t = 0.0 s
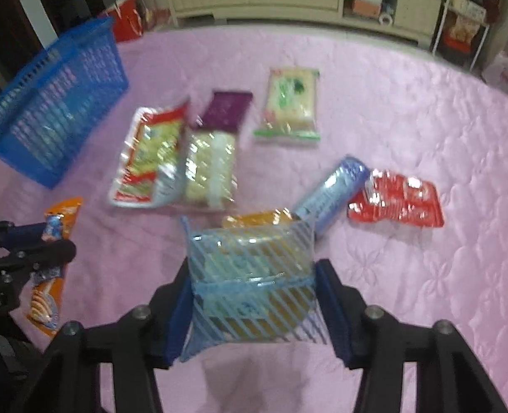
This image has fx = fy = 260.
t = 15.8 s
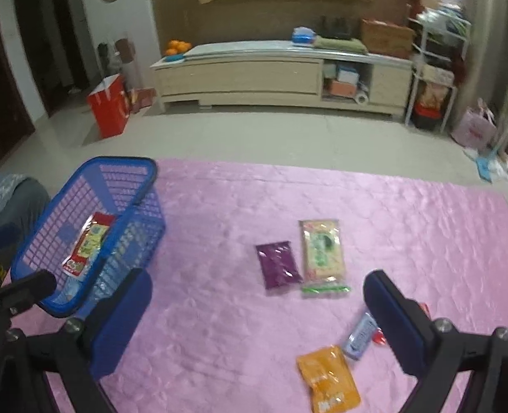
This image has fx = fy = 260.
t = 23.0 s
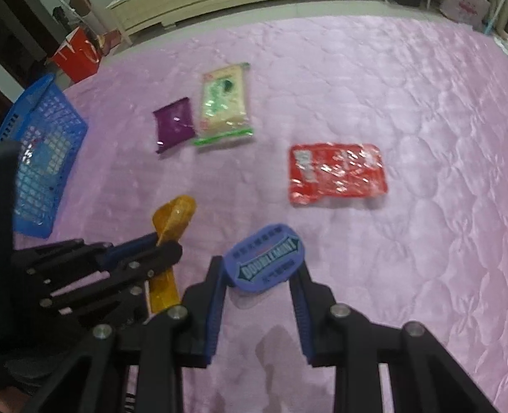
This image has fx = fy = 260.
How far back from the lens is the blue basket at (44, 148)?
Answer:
10.8 inches.
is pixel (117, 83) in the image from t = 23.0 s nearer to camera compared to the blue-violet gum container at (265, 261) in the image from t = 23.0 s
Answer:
No.
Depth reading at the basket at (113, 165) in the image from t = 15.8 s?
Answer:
15.1 inches.
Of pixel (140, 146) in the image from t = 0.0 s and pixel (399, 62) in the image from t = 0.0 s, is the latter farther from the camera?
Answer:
Yes.
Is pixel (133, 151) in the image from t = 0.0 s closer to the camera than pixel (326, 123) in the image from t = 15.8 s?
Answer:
Yes.
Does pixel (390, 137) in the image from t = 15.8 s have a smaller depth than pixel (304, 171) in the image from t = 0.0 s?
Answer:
No.
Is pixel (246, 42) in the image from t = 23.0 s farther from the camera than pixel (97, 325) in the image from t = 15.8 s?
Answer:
Yes.
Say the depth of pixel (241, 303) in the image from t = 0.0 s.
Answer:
3.7 inches.
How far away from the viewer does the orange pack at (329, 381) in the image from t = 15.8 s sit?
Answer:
9.8 inches.
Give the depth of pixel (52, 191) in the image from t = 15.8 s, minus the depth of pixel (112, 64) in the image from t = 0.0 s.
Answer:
37.8 inches.
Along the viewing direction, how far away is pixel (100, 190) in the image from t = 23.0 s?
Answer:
12.0 inches.
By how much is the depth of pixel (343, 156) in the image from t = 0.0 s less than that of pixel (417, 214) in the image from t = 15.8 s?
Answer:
6.9 inches.
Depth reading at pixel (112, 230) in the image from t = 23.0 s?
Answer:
10.8 inches.
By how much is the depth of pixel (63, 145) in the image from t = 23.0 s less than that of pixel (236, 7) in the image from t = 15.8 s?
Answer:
41.8 inches.
